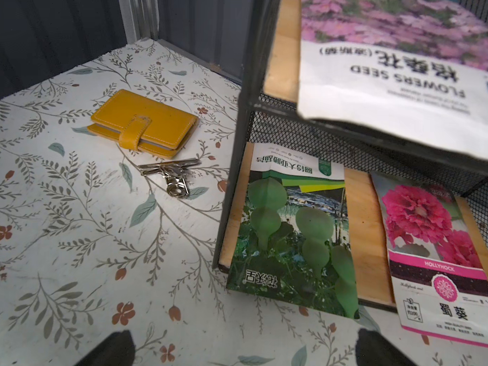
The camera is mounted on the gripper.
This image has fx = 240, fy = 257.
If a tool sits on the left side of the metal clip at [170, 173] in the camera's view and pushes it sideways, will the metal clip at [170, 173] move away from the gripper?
no
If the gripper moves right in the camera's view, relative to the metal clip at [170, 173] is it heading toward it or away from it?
away from it
